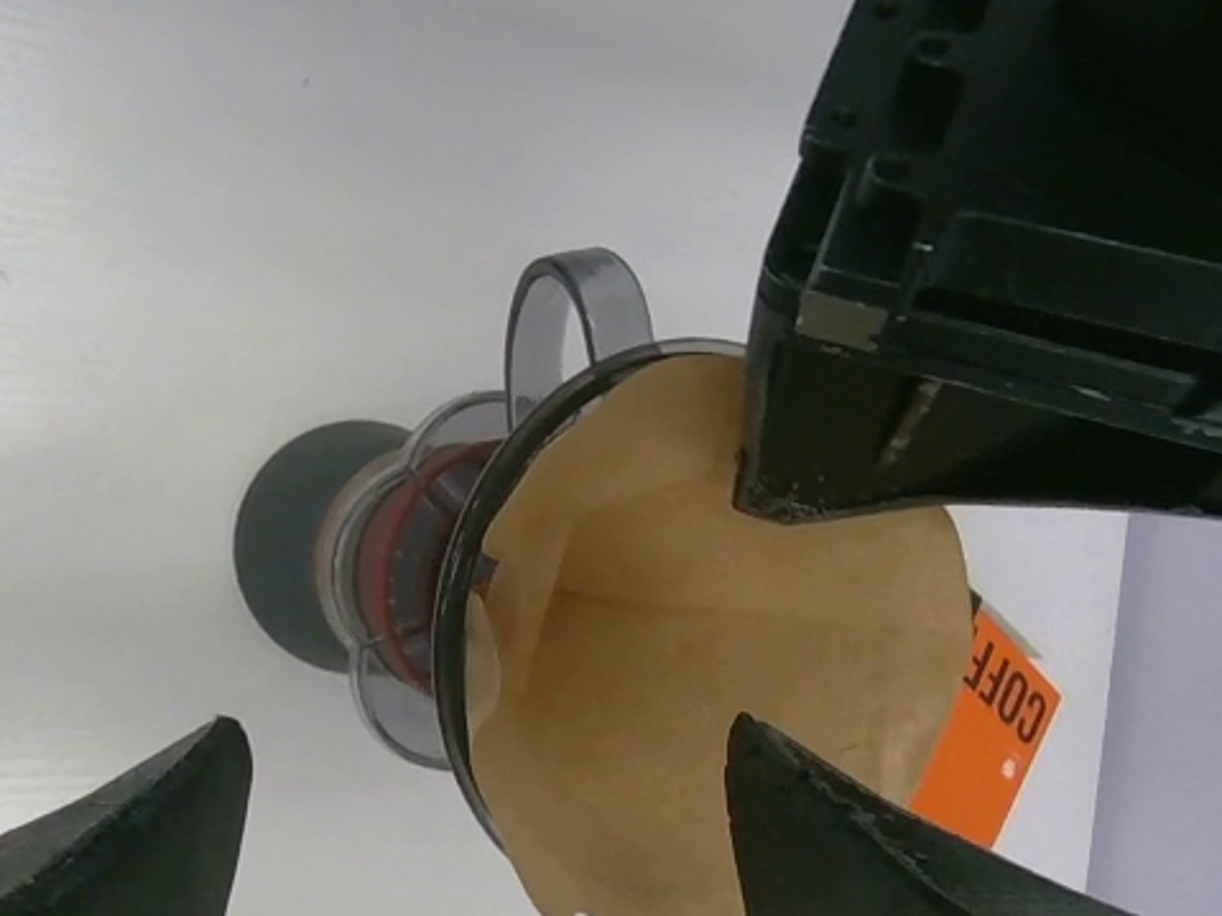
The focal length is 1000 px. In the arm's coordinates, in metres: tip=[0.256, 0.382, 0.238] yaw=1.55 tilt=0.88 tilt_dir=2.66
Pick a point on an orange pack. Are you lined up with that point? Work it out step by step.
Orange pack: at (1003, 715)
Where the gripper would land if lowered straight down: (440, 721)
Offset right in the image ≈ 0.346 m
Offset up in the image ≈ -0.060 m
Image right, in the arm's axes = (cos(yaw), sin(yaw)) = (cos(1.55), sin(1.55)) = (0.021, 1.000)
Image up, in the arm's axes = (-sin(yaw), cos(yaw)) = (-1.000, 0.021)
Move = offset right × image right + offset up × image up = 0.346 × (0.021, 1.000) + (-0.060) × (-1.000, 0.021) = (0.067, 0.345) m
New position = tip + move = (0.256, 0.382) + (0.067, 0.345) = (0.323, 0.727) m
Length of the move = √(0.067² + 0.345²) = 0.351 m
Lined up (within 0.02 m)? 0.351 ≥ 0.02, so no
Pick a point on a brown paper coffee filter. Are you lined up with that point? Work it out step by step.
Brown paper coffee filter: at (646, 613)
Where the gripper would land if lowered straight down: (440, 721)
Offset right in the image ≈ 0.061 m
Offset up in the image ≈ 0.012 m
Image right, in the arm's axes = (cos(yaw), sin(yaw)) = (cos(1.55), sin(1.55)) = (0.021, 1.000)
Image up, in the arm's axes = (-sin(yaw), cos(yaw)) = (-1.000, 0.021)
Move = offset right × image right + offset up × image up = 0.061 × (0.021, 1.000) + 0.012 × (-1.000, 0.021) = (-0.011, 0.061) m
New position = tip + move = (0.256, 0.382) + (-0.011, 0.061) = (0.245, 0.443) m
Length of the move = √((-0.011)² + 0.061²) = 0.062 m
Lined up (within 0.02 m)? 0.062 ≥ 0.02, so no
